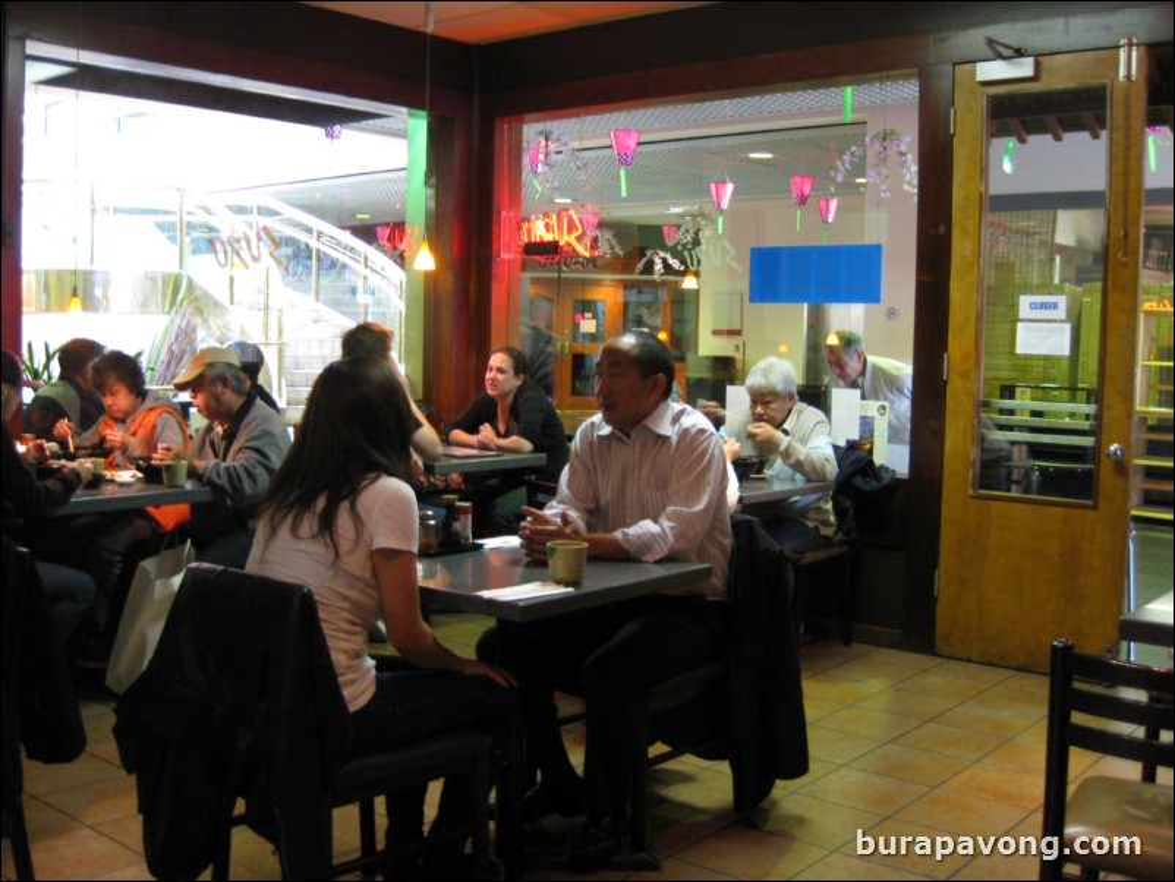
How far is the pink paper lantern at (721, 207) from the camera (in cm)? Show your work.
Endpoints: (721, 180), (721, 234)
True size: about 26.0 cm
Apparent size = 234 - 180 = 54 px
Focal length: about 1270 px
Depth = focal length * true size / apparent size = 1270 * 26.0 / 54 = 611.5 cm
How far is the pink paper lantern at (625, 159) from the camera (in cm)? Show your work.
Endpoints: (625, 128), (625, 198)
True size: about 35.1 cm
Apparent size = 198 - 128 = 70 px
Depth = focal length * true size / apparent size = 1270 * 35.1 / 70 = 636.8 cm
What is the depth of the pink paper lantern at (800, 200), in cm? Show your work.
Endpoints: (800, 174), (800, 228)
True size: about 24.9 cm
Apparent size = 228 - 174 = 54 px
Depth = focal length * true size / apparent size = 1270 * 24.9 / 54 = 585.6 cm
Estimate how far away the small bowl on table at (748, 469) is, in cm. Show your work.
Endpoints: (731, 463), (766, 463)
True size: about 14.4 cm
Apparent size = 766 - 731 = 35 px
Depth = focal length * true size / apparent size = 1270 * 14.4 / 35 = 522.5 cm
